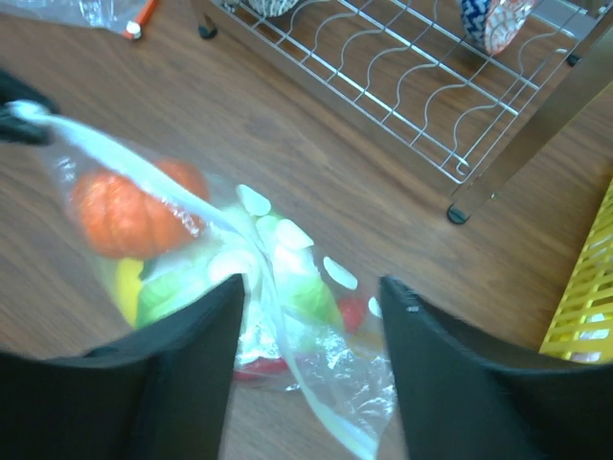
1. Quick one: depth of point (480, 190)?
around 0.335 m
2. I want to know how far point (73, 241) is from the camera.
around 0.410 m
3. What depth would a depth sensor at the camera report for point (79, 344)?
around 0.378 m
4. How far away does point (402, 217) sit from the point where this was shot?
around 0.405 m
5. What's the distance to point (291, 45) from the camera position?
around 0.466 m
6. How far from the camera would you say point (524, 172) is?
around 0.415 m
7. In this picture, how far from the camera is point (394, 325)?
around 0.120 m
